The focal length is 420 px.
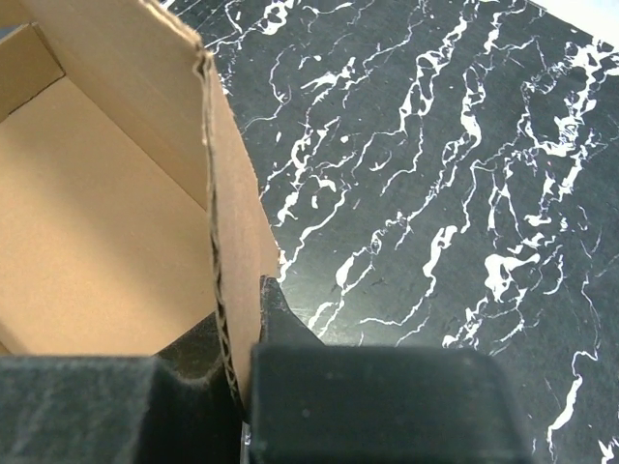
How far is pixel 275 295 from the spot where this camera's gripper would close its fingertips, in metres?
0.027

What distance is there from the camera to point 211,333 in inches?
3.54

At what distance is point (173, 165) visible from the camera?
0.964ft

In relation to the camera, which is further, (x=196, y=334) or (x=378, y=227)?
(x=378, y=227)

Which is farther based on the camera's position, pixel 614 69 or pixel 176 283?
pixel 614 69

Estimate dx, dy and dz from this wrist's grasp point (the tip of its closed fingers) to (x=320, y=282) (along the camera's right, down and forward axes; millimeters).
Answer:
(28, 22, 191)

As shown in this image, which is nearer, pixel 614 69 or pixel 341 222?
pixel 341 222

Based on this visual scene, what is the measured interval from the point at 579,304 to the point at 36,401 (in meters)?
0.414

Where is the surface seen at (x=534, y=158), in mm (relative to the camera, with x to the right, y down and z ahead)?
(205, -68, 401)

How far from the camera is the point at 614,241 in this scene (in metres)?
0.384

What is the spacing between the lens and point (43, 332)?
29.0 cm

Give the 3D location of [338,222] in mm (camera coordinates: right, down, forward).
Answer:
(24, -8, 357)

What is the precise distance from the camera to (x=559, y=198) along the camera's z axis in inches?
15.38

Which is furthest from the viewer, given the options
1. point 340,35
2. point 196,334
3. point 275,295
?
point 340,35

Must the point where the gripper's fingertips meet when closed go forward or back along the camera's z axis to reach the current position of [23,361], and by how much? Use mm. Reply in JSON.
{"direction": "back", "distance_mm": 117}

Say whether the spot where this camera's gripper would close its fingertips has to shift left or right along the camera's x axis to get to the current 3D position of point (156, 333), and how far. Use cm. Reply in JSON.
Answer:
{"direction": "left", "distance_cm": 9.4}

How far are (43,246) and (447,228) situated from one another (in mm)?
328

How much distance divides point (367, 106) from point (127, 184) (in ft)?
0.738

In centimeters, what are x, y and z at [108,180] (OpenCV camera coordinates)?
(-16.2, -4.2, 32.6)

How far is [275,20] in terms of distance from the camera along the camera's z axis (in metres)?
0.414

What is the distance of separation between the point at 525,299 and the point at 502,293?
2.0 centimetres

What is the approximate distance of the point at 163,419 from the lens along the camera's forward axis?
0.037m

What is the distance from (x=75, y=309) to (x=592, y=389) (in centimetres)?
40.1

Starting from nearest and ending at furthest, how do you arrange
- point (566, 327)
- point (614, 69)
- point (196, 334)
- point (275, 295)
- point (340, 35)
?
point (196, 334) < point (275, 295) < point (566, 327) < point (340, 35) < point (614, 69)

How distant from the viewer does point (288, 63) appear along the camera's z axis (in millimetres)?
400

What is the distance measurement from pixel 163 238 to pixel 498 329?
0.276m

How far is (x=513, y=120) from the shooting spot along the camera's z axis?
1.350ft
